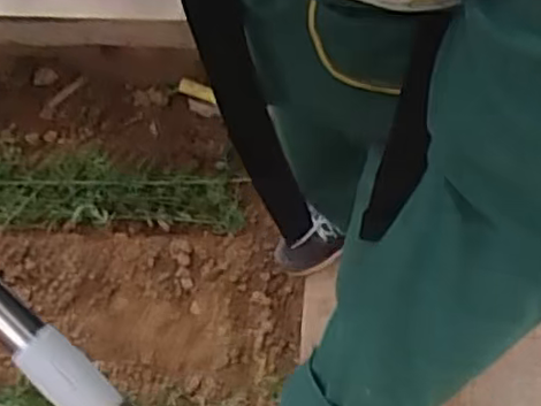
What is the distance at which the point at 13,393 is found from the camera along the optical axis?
1280mm

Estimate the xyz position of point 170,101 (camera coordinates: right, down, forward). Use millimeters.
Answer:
(-199, -202, 1542)

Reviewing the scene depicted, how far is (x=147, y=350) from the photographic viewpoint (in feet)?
4.447

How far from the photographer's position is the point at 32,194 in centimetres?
148.6

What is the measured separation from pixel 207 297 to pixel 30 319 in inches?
38.13

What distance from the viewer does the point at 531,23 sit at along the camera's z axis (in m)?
0.210

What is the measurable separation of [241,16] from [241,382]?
916 mm

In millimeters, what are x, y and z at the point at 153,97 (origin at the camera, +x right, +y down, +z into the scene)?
(-234, -211, 1547)

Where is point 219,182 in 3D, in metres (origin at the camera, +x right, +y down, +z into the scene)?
(-0.098, -0.038, 1.468)

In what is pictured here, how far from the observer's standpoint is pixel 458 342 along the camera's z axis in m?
0.341

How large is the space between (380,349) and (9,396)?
107.6cm

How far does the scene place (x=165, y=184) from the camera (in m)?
1.478

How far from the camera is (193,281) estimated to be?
139.1 centimetres

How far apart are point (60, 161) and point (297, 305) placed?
0.567 m

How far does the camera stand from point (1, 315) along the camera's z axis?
16.25 inches

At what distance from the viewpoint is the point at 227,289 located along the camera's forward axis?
1.385 m

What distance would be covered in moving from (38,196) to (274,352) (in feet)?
1.849
